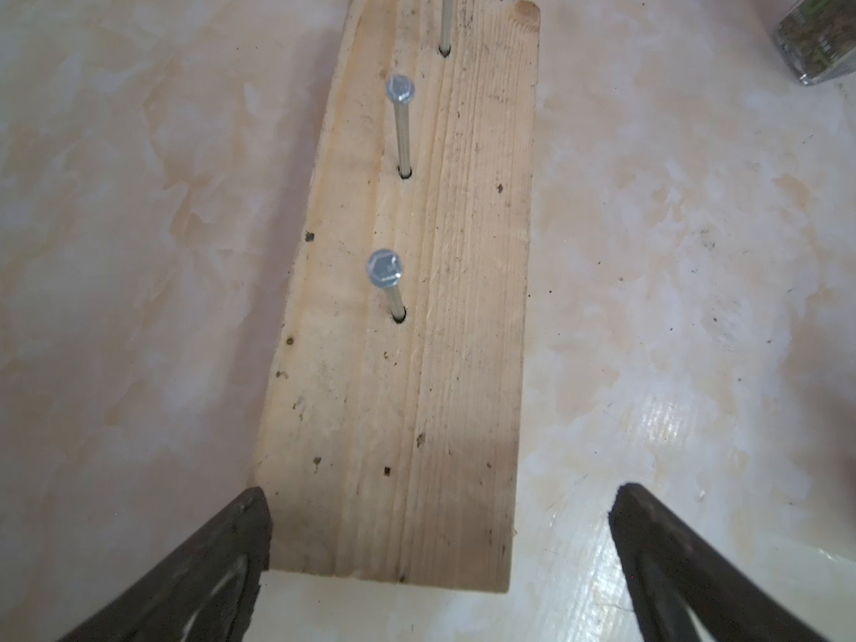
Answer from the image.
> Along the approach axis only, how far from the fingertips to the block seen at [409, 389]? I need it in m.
approximately 0.028 m
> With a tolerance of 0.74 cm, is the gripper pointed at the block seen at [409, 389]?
nope
